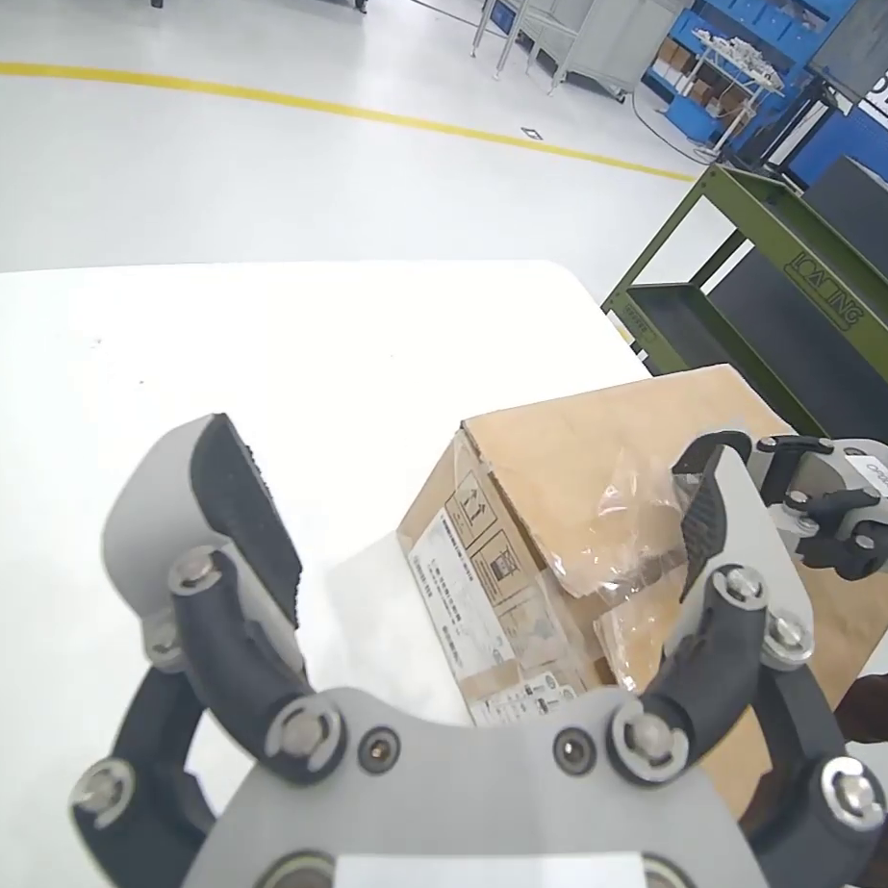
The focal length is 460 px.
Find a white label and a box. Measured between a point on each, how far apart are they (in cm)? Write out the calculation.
White label: pixel (466, 624), depth ≈ 31.7 cm
Box: pixel (543, 533), depth ≈ 24.9 cm
Difference across the image ≈ 9.1 cm
Depth difference = 31.7 - 24.9 = 6.8 cm
Straight-line distance = √(difference across the image² + depth difference²) = √(9.1² + 6.8²) = 11.4 cm
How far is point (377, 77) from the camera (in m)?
2.44
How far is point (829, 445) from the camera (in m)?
0.25
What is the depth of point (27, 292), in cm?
37.4
